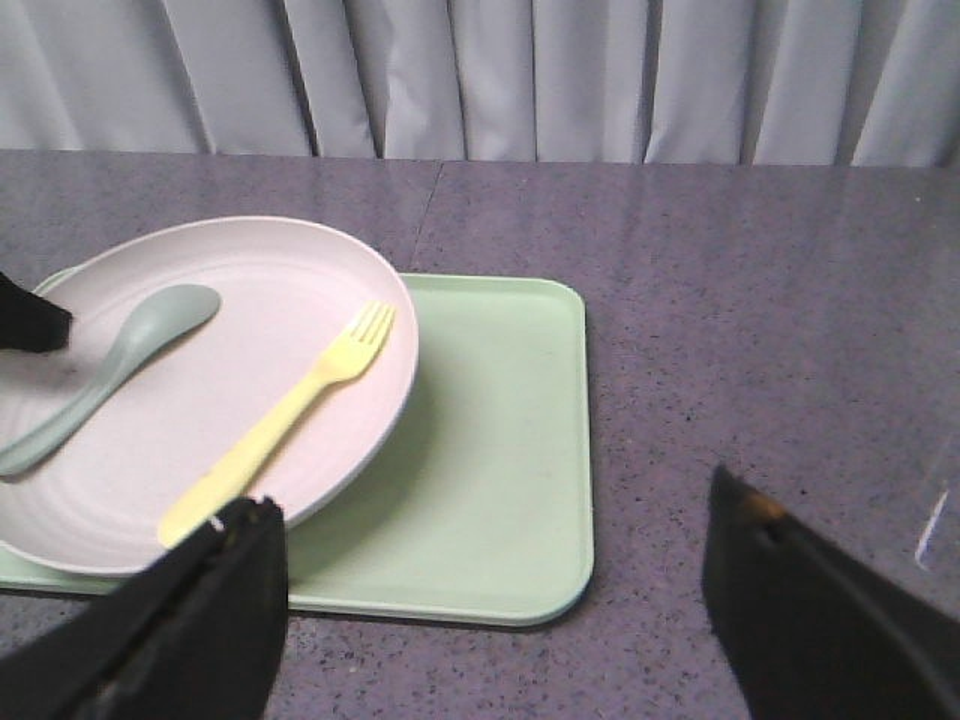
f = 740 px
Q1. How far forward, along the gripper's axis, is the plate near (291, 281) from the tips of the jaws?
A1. 349 millimetres

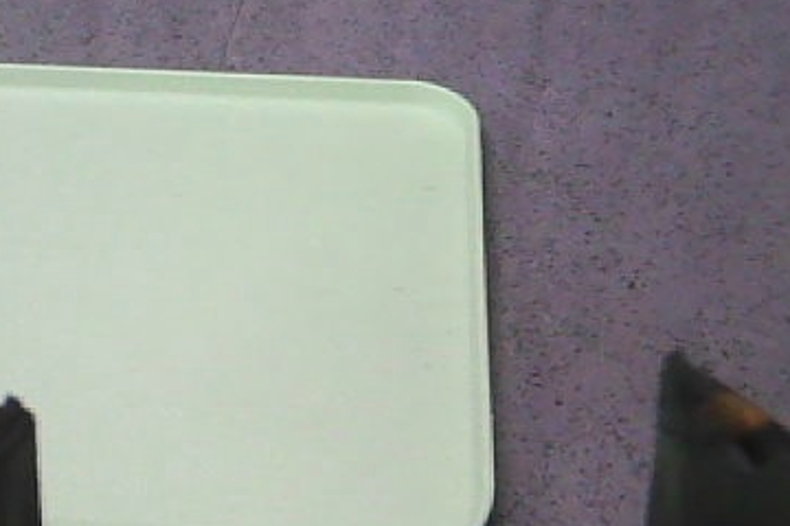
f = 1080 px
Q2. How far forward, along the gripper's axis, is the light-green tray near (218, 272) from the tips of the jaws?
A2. 278 millimetres

